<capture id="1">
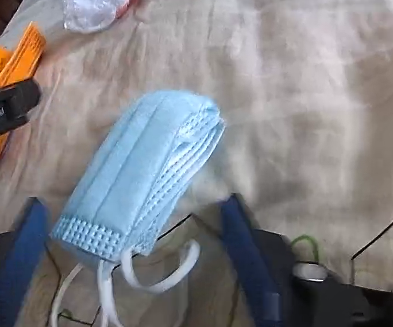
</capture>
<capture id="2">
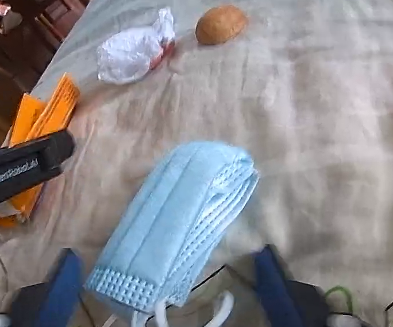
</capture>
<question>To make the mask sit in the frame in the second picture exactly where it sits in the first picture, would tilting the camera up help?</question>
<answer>no</answer>
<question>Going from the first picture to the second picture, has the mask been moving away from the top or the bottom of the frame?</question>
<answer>the top</answer>
